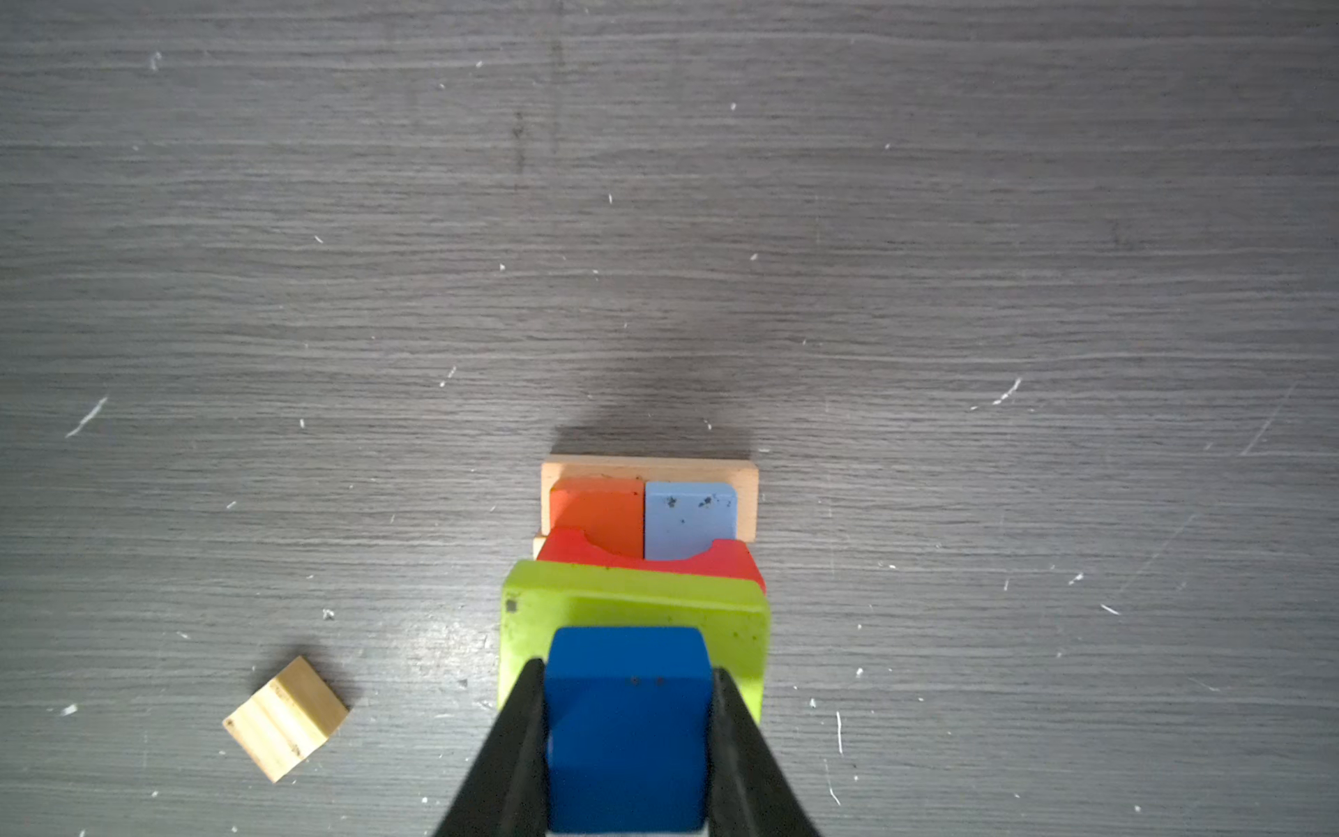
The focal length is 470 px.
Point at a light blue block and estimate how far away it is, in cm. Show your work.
Pixel: (690, 510)
Opposite edges: (644, 521), (736, 522)
Span in the image = sqrt((736 - 644)**2 + (522 - 521)**2) = 92 px
Real span ~ 2.9 cm
Distance from the camera = focal length * real span / span in the image = 470 * 2.9 / 92 = 14.8 cm
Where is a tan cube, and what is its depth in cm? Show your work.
Pixel: (295, 713)
Opposite edges: (261, 688), (314, 750)
Span in the image = sqrt((314 - 261)**2 + (750 - 688)**2) = 82 px
Real span ~ 3.0 cm
Distance from the camera = focal length * real span / span in the image = 470 * 3.0 / 82 = 17.2 cm
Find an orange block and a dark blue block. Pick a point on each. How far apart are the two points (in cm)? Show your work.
Orange block: pixel (593, 503), depth ~ 14.7 cm
Dark blue block: pixel (625, 678), depth ~ 8.0 cm
Gap across the image ~ 2.1 cm
Depth gap = 14.7 - 8.0 = 6.7 cm
Total distance = sqrt(gap across the image**2 + depth gap**2) = sqrt(2.1**2 + 6.7**2) = 7.0 cm
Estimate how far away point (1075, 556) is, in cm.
17.2
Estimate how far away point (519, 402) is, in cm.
17.2
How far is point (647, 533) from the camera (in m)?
0.148
